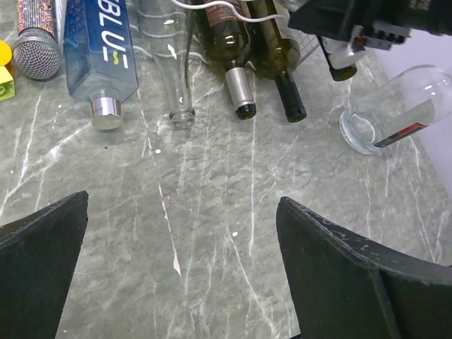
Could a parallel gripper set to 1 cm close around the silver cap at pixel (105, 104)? no
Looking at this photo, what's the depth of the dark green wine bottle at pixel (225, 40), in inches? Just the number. 17.8
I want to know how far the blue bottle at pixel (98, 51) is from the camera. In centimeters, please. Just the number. 33.9
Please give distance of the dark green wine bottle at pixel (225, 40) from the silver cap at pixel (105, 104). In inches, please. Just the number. 8.1
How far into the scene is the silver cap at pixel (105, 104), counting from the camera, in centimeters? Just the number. 34.2
